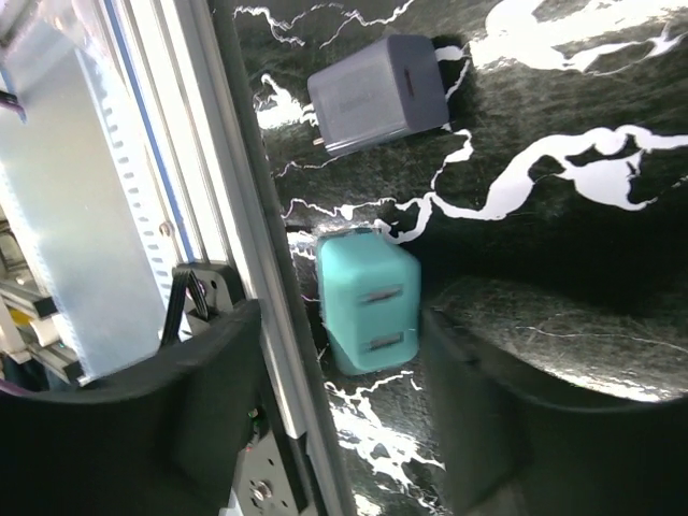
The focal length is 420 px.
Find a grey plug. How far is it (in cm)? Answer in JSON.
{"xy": [376, 94], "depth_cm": 12.2}
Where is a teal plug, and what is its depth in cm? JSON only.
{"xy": [369, 304], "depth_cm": 14.4}
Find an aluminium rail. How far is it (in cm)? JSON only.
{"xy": [203, 162], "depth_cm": 23.9}
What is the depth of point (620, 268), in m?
0.123
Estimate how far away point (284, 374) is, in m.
0.274
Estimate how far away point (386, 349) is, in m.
0.150
